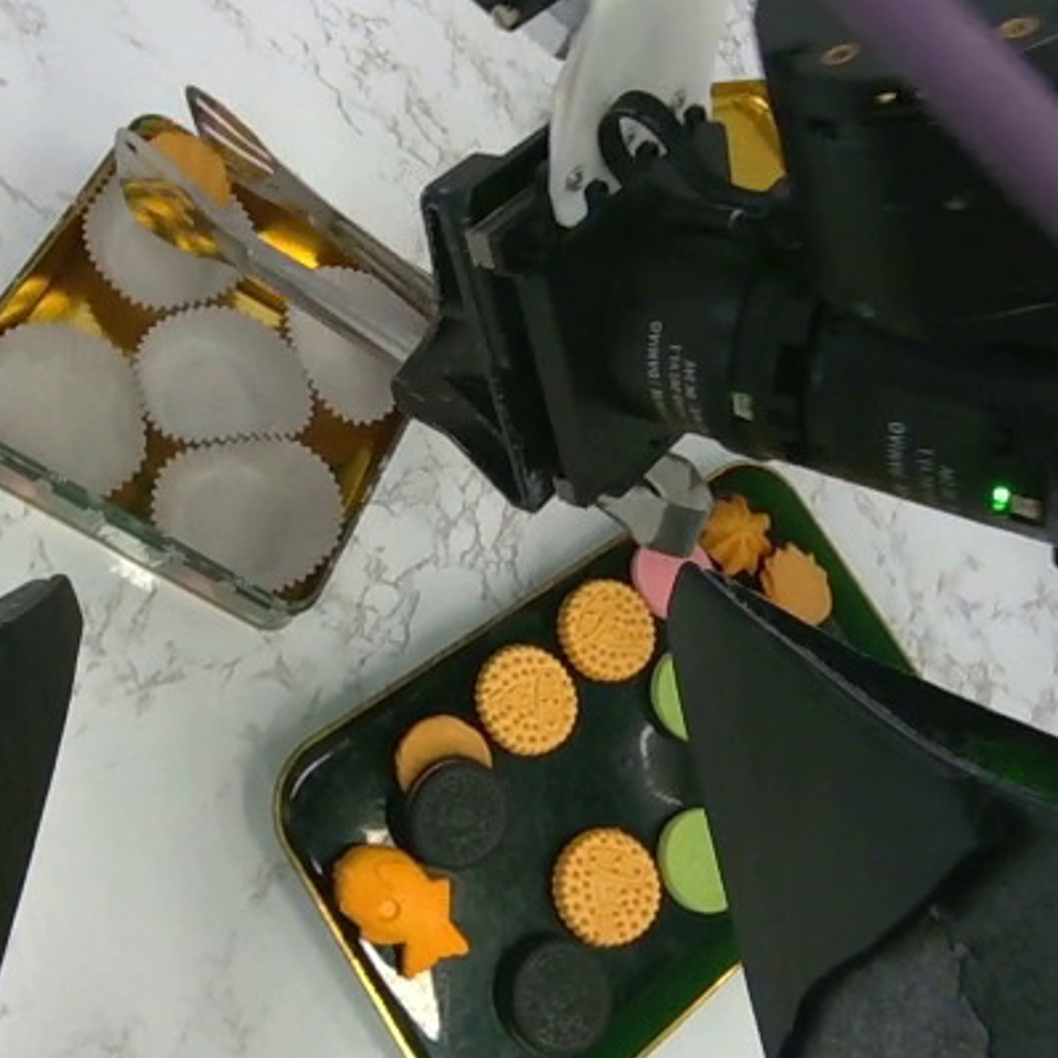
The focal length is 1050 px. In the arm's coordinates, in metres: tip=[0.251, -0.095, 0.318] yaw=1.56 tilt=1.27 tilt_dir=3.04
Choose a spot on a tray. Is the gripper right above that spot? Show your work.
Tray: pixel (620, 772)
Spot straight below the gripper: (166, 785)
Error right in the image ≈ 0.205 m
Error up in the image ≈ 0.009 m
Image right, in the arm's axes = (cos(yaw), sin(yaw)) = (cos(1.56), sin(1.56)) = (0.011, 1.000)
Image up, in the arm's axes = (-sin(yaw), cos(yaw)) = (-1.000, 0.011)
Move = error right × image right + error up × image up = 0.205 × (0.011, 1.000) + 0.009 × (-1.000, 0.011) = (-0.007, 0.205) m
Target = tip + move = (0.251, -0.095) + (-0.007, 0.205) = (0.244, 0.110) m
Distance to move = √((-0.007)² + 0.205²) = 0.205 m
Lined up (within 0.02 m)? 0.205 ≥ 0.02, so no
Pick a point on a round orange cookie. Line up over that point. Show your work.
Round orange cookie: pixel (527, 692)
Spot straight below the gripper: (166, 785)
Error right in the image ≈ 0.155 m
Error up in the image ≈ 0.042 m
Image right, in the arm's axes = (cos(yaw), sin(yaw)) = (cos(1.56), sin(1.56)) = (0.011, 1.000)
Image up, in the arm's axes = (-sin(yaw), cos(yaw)) = (-1.000, 0.011)
Move = error right × image right + error up × image up = 0.155 × (0.011, 1.000) + 0.042 × (-1.000, 0.011) = (-0.040, 0.155) m
Target = tip + move = (0.251, -0.095) + (-0.040, 0.155) = (0.211, 0.060) m
Distance to move = √((-0.040)² + 0.155²) = 0.160 m
Lined up before moving (within 0.02 m)? 0.160 ≥ 0.02, so no
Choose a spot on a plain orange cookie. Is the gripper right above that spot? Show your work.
Plain orange cookie: pixel (604, 612)
Spot straight below the gripper: (166, 785)
Error right in the image ≈ 0.196 m
Error up in the image ≈ 0.080 m
Image right, in the arm's axes = (cos(yaw), sin(yaw)) = (cos(1.56), sin(1.56)) = (0.011, 1.000)
Image up, in the arm's axes = (-sin(yaw), cos(yaw)) = (-1.000, 0.011)
Move = error right × image right + error up × image up = 0.196 × (0.011, 1.000) + 0.080 × (-1.000, 0.011) = (-0.078, 0.197) m
Target = tip + move = (0.251, -0.095) + (-0.078, 0.197) = (0.173, 0.102) m
Distance to move = √((-0.078)² + 0.197²) = 0.212 m
Lined up (within 0.02 m)? 0.212 ≥ 0.02, so no
